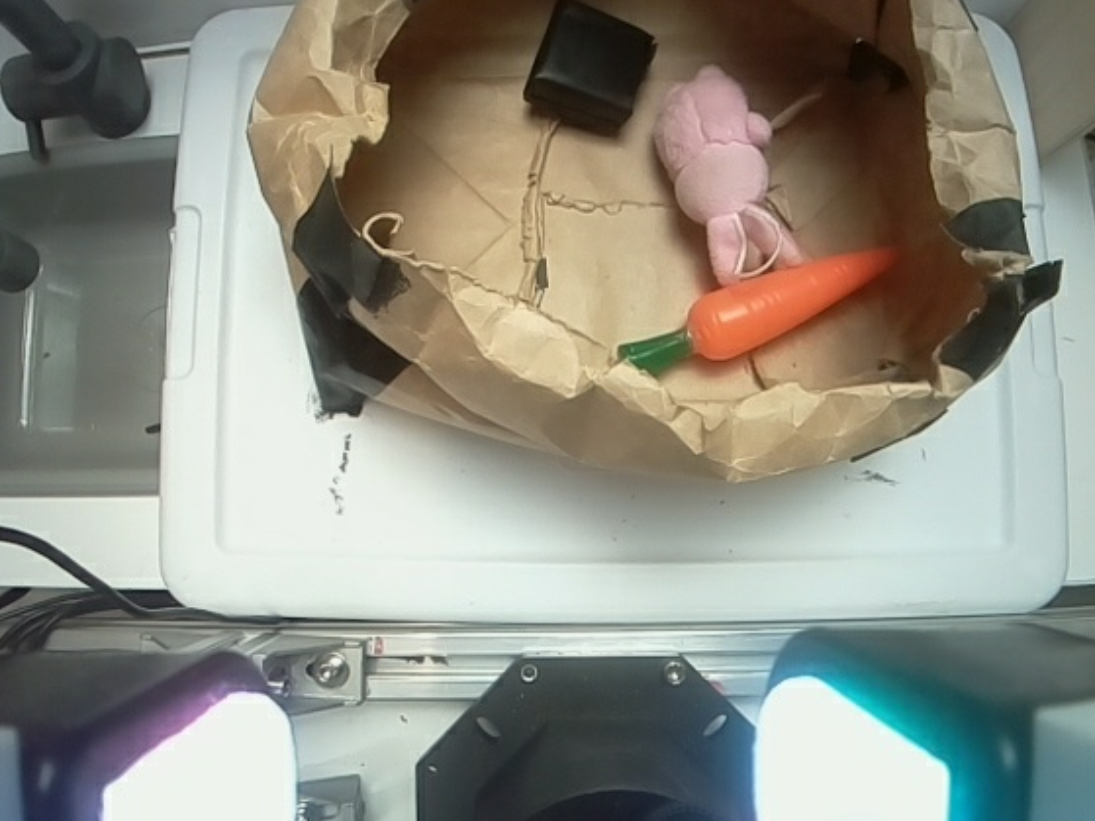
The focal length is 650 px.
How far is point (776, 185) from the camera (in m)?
0.29
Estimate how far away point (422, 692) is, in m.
0.28
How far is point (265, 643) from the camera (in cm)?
28.6
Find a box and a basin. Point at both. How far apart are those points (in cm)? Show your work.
Box: at (588, 63), depth ≈ 28.3 cm
Basin: at (55, 355), depth ≈ 30.5 cm
Gap in the image plane ≈ 28.7 cm
Depth gap = 30.5 − 28.3 = 2.2 cm
Straight-line distance = √(gap in the image plane² + depth gap²) = √(28.7² + 2.2²) = 28.8 cm
